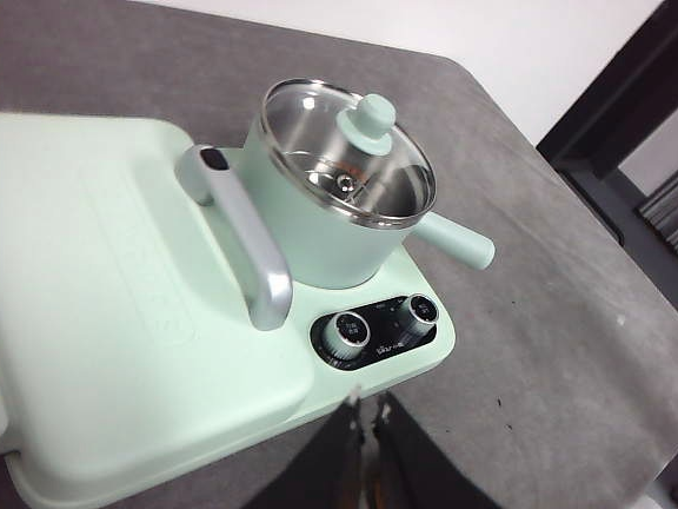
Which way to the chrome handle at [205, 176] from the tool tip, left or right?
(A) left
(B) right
A
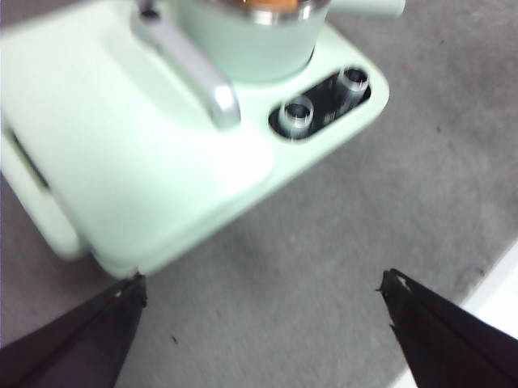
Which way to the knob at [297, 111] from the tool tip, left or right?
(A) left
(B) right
B
